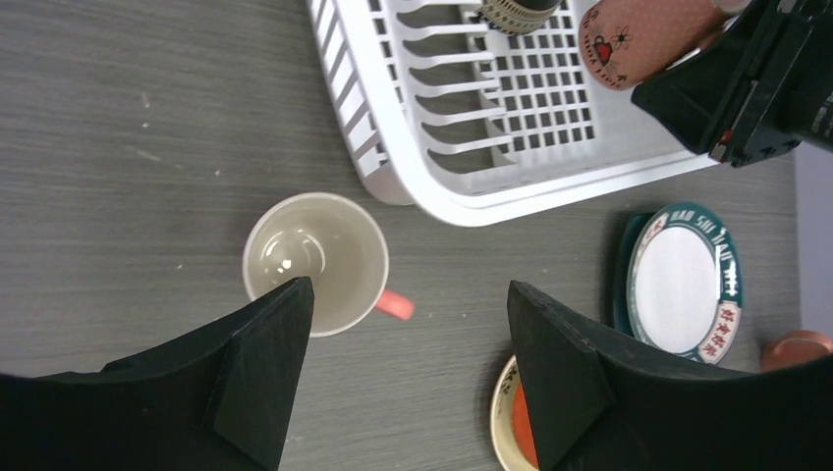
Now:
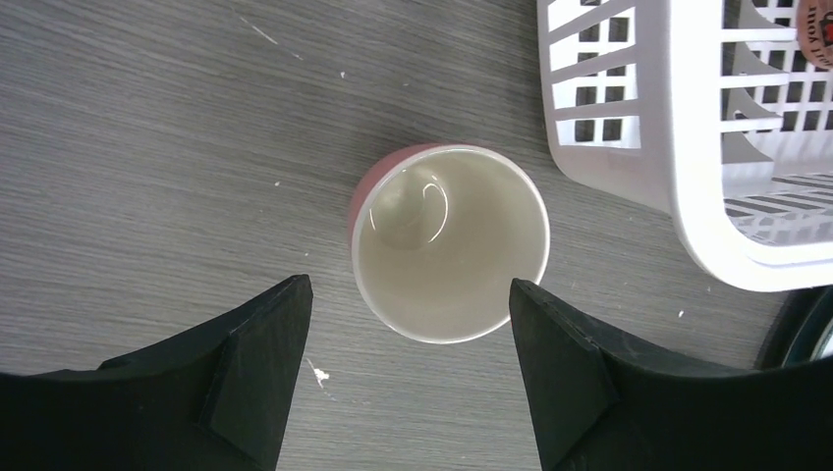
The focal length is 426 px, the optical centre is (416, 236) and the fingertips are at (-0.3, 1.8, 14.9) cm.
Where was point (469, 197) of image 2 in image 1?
[333, 240]
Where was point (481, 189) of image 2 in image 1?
[339, 231]
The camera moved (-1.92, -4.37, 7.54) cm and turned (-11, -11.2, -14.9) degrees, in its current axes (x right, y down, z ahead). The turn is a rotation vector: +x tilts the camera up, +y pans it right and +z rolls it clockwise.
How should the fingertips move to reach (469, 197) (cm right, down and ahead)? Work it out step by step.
Match in image 1: (333, 240)
Lens distortion: small
Corrected for the turn = (333, 240) rotated by (11, 11.2, 14.9) degrees = (428, 148)
Disparity in y = 148 − 197 = -49 px
Pixels from centre = 148 − 236 = -88 px
Depth = (focal length × move down − pixels from centre × move ahead) / disparity = (426 × (-4.37) − (-88) × 7.54) / (-49) = (-1861.62 − (-663.52)) / (-49) = -1198.1 / (-49) = 24.5 cm
Right of the camera = (x − centre x) × depth / focal length = (469 − 416) × 24.5 / 426 = 3.0 cm
Down from the camera = (y − centre y) × depth / focal length = (197 − 236) × 24.5 / 426 = -2.2 cm
From the fingertips = (right, down, depth) − fingertips = (3.0, -2.2, 24.5) − (-0.3, 1.8, 14.9) = (3.3, -4.0, 9.6) cm
Is that point where the fingertips would close? no
